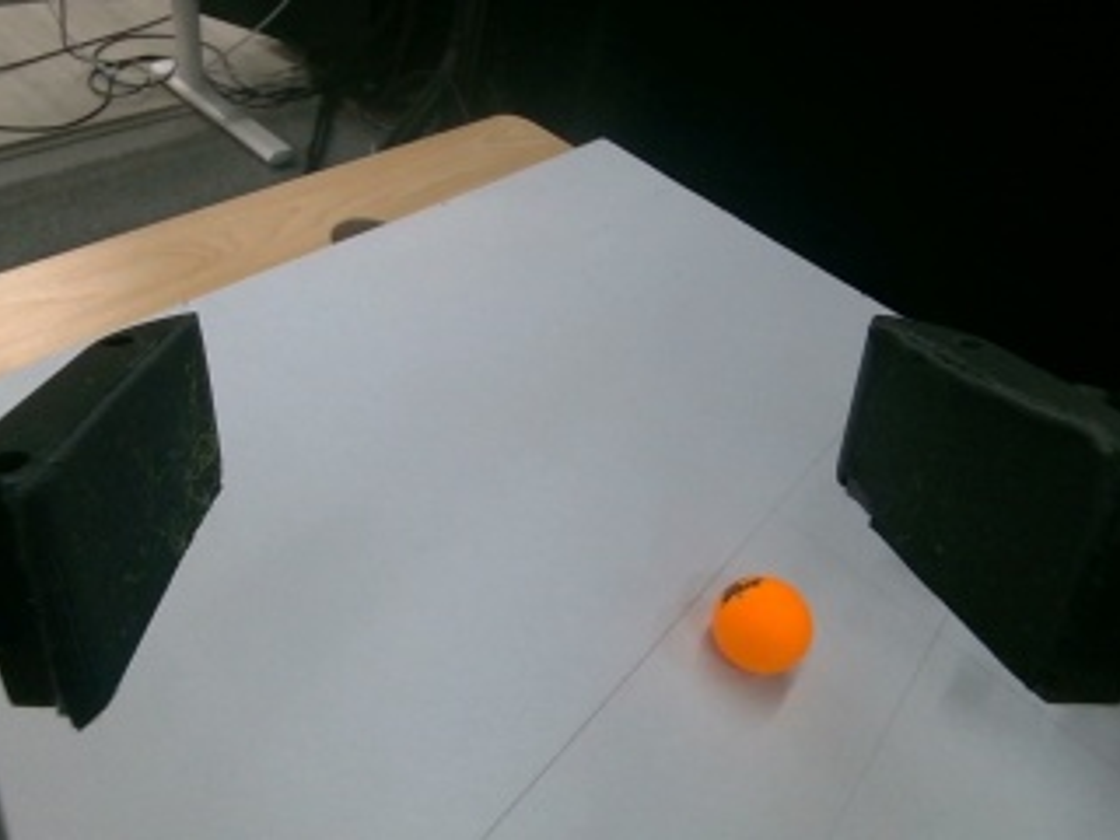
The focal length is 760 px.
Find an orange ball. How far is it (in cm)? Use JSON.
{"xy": [764, 617], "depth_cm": 30.4}
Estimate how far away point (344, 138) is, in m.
1.960
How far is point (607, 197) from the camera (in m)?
0.587
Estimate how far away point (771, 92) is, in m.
1.248
